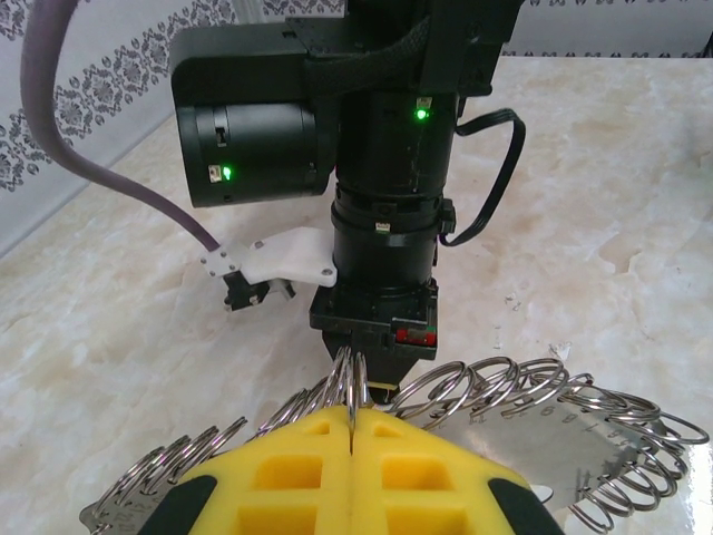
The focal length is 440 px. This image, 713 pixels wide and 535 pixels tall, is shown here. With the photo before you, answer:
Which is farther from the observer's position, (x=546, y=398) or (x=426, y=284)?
(x=426, y=284)

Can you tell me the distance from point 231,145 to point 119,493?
0.12m

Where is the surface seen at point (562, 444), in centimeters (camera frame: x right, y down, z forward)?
(5.8, 4.7, 11.8)

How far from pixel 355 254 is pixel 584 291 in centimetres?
21.7

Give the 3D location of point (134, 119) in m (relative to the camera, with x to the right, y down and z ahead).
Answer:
(-0.333, -0.234, 0.674)

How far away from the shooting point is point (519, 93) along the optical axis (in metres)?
0.55

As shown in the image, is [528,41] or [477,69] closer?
[477,69]

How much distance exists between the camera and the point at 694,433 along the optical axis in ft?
0.85

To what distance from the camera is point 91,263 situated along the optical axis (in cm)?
47.7

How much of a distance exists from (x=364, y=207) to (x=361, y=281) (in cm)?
4.2

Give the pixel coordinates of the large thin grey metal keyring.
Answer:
[490,385]

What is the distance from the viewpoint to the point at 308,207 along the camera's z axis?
47.2 centimetres

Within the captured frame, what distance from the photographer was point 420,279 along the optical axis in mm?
232

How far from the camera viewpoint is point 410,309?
0.748 ft

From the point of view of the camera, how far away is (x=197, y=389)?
1.134ft

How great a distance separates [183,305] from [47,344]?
0.13 meters

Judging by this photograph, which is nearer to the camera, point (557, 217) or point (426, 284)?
point (426, 284)

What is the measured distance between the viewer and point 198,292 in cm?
41.7
